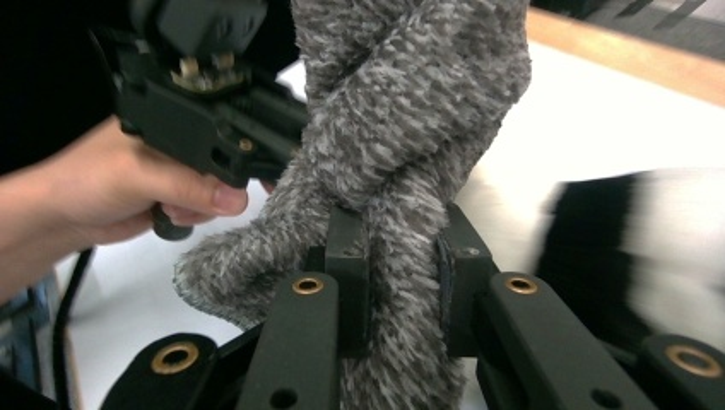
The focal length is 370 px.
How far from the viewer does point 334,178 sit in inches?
3.34

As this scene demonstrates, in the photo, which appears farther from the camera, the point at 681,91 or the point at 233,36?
the point at 681,91

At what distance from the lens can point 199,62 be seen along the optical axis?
6.70 inches

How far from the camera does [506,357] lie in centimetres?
6.2

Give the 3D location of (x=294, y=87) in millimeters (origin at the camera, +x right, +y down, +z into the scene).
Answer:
(-75, -131, 417)

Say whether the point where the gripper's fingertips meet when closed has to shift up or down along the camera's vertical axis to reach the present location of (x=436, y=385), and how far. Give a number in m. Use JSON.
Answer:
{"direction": "down", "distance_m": 0.029}

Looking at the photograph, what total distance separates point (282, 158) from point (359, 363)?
0.329 ft

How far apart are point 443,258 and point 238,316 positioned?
5.3 centimetres

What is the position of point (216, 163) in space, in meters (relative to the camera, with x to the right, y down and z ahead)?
(-0.062, -0.018, 0.158)

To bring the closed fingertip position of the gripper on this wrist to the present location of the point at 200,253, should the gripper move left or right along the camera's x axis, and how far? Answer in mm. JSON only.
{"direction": "left", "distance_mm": 50}

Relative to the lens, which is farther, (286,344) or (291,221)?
(291,221)

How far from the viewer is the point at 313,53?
8.3 centimetres

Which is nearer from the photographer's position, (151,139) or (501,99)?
(501,99)

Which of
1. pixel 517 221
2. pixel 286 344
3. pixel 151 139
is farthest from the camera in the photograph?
pixel 517 221

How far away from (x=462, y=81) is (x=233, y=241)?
66mm

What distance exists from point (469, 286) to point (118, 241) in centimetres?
22.1

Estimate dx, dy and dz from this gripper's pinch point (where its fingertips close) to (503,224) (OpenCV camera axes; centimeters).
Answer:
(9.4, 0.8, 15.8)

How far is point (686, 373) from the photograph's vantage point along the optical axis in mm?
51

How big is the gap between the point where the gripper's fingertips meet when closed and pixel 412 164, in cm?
3.2

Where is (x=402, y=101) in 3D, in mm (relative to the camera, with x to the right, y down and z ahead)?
(8, -21, 76)

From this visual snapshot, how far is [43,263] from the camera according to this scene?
212mm

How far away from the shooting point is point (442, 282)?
0.253 ft

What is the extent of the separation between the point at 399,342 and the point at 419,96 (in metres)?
0.050

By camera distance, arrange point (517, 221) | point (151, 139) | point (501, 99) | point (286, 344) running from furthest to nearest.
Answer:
point (517, 221) > point (151, 139) > point (501, 99) > point (286, 344)

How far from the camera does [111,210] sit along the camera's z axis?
19.3cm

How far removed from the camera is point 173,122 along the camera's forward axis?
0.512 feet
